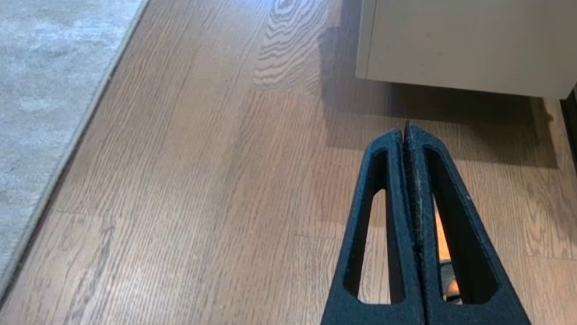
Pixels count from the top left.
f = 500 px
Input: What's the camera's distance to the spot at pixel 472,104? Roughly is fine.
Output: It's roughly 969 millimeters from the lens.
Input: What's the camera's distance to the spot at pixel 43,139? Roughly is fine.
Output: It's roughly 924 millimeters from the lens.
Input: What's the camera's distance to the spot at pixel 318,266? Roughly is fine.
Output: It's roughly 776 millimeters from the lens.
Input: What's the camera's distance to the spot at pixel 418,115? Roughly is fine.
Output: It's roughly 964 millimeters from the lens.
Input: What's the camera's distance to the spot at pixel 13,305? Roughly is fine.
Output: It's roughly 762 millimeters from the lens.
